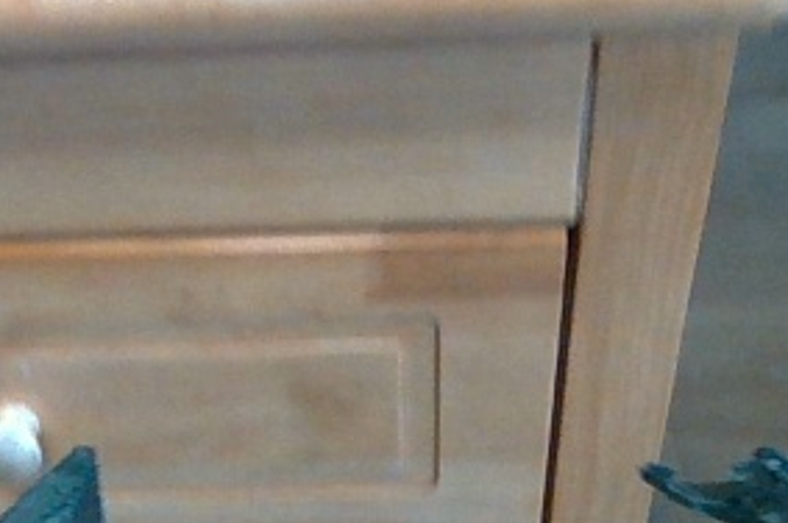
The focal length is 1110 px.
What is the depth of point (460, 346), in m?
0.357
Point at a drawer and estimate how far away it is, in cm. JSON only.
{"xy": [268, 388], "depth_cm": 37.0}
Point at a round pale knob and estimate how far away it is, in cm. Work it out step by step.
Location: (9, 438)
Edge pixels: (5, 404), (5, 477)
Apparent size = 477 - 404 = 73 px
True size ≈ 2.4 cm
Distance from the camera = focal length × true size / apparent size = 1110 × 2.4 / 73 = 36.5 cm
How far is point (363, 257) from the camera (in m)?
0.338
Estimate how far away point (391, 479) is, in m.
0.397
